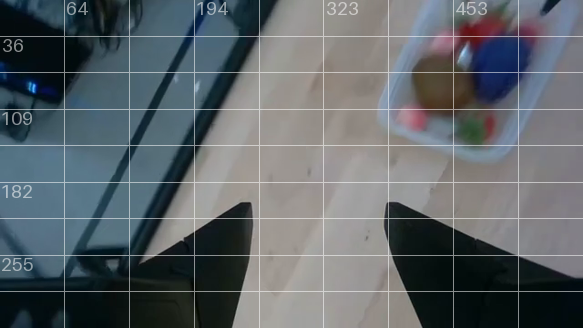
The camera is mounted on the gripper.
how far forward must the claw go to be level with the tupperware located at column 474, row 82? Estimated 205 millimetres.
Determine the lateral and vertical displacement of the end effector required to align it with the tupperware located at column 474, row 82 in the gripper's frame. 168 millimetres to the right and 35 millimetres up should do it.
